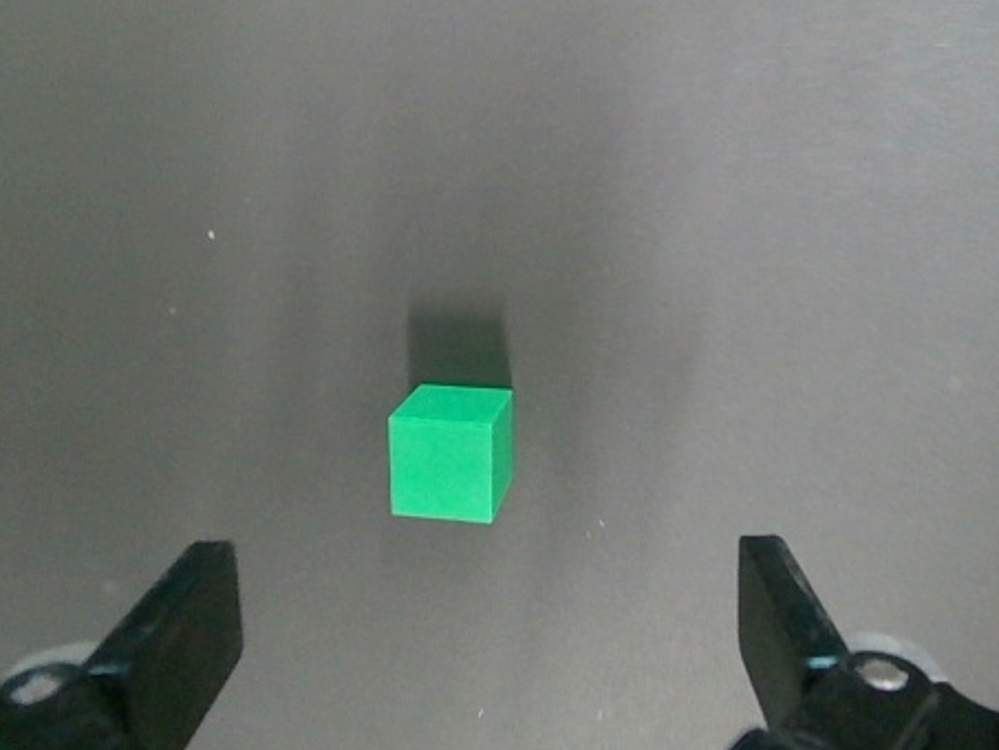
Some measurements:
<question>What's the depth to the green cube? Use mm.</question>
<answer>approximately 278 mm</answer>
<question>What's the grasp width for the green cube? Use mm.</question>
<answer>approximately 41 mm</answer>
